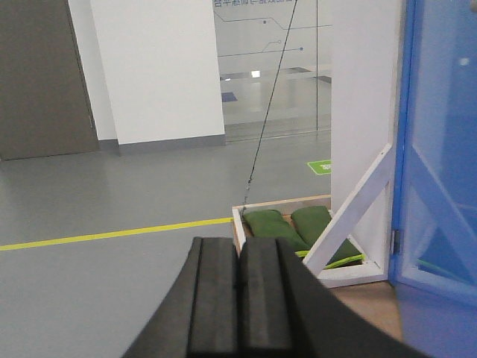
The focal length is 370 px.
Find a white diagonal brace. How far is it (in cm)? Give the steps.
Position in the image: (376, 177)
Edge pixels: (343, 203), (361, 216)
Size in the image = √((361 - 343)² + (216 - 203)²) = 22 px
Actual size ≈ 8.2 cm
Distance = focal length × actual size / size in the image = 370 × 8.2 / 22 = 137.9 cm
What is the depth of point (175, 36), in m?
3.099
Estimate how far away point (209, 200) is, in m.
2.327
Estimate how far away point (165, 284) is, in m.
1.587
